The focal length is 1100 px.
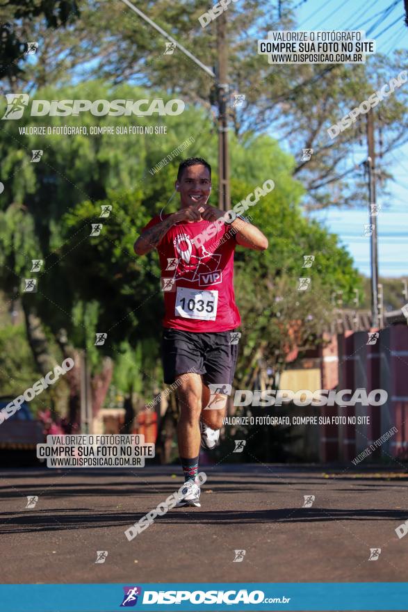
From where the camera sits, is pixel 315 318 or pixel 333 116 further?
pixel 333 116

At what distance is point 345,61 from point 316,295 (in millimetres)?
8989

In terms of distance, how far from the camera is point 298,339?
931 inches

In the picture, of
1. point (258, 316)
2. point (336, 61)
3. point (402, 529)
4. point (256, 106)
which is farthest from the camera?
point (256, 106)

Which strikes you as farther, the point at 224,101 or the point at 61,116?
the point at 61,116

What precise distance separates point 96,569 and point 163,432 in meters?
24.1

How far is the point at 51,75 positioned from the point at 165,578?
30120mm

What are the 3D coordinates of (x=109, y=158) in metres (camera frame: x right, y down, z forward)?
(-2.51, -3.92, 29.08)

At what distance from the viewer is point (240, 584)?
4473mm

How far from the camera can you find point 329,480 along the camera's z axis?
33.8 ft

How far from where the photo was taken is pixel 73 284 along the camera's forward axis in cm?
2791

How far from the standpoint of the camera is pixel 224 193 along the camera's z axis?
19.7 metres

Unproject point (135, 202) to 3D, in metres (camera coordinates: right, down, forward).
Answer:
(-1.60, -2.40, 25.45)

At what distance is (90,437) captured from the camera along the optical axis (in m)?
15.9

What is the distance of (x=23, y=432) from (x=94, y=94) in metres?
11.9

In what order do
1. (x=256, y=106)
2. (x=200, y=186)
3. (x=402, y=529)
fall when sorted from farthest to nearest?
(x=256, y=106) → (x=200, y=186) → (x=402, y=529)

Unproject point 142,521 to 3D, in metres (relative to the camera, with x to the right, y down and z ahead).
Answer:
(-0.35, 1.24, 6.29)

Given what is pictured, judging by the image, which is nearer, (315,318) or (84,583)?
(84,583)

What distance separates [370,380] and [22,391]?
4011 cm

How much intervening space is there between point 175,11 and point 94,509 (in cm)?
2786

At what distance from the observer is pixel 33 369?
184 feet

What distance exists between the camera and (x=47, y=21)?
14383 mm

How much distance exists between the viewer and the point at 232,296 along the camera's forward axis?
7348mm
